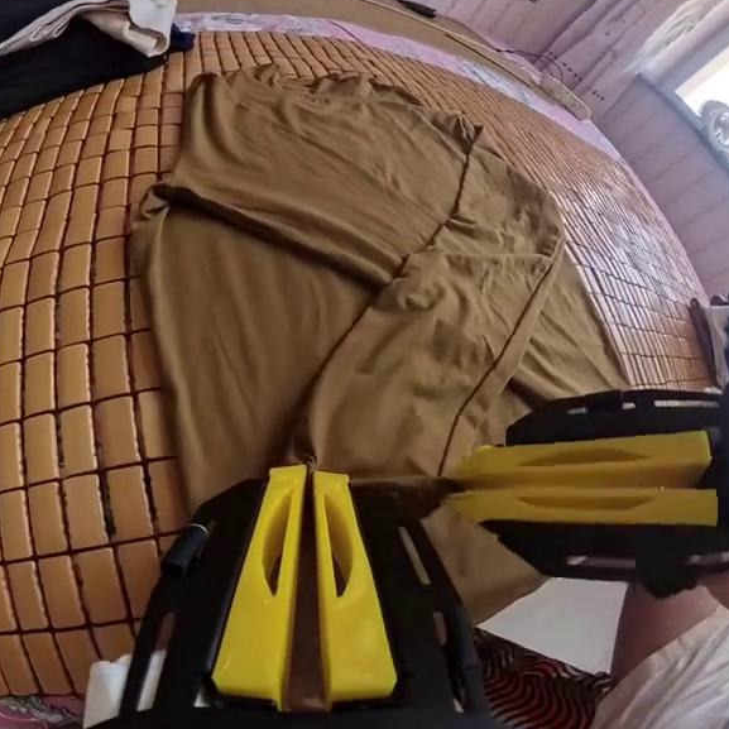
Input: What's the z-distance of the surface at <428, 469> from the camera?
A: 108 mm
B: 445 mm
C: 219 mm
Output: C
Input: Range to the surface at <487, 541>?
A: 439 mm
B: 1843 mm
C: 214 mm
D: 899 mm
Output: C
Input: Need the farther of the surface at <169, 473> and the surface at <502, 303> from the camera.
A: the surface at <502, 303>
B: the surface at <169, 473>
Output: A
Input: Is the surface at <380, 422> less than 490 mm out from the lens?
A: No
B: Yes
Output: B
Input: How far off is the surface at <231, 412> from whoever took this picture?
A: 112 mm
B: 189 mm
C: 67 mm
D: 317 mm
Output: B
